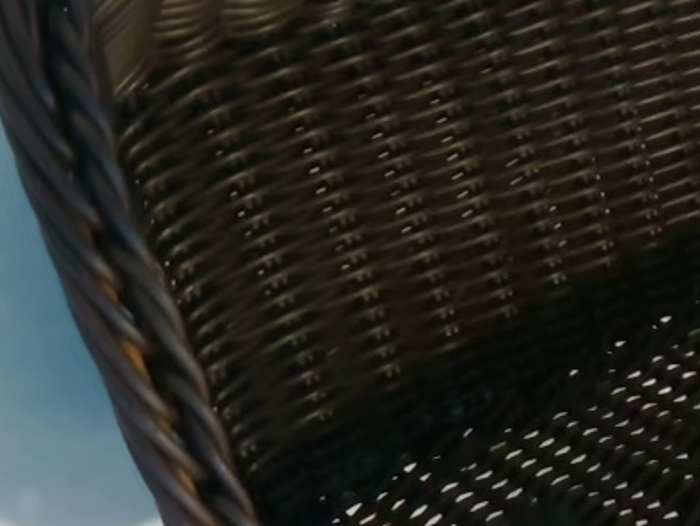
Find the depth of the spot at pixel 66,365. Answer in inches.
7.0 inches
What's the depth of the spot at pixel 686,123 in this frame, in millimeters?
213 millimeters
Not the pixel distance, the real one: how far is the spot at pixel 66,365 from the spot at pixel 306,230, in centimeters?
5.3 centimeters
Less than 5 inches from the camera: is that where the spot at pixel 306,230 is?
no
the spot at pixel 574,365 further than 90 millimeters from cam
yes
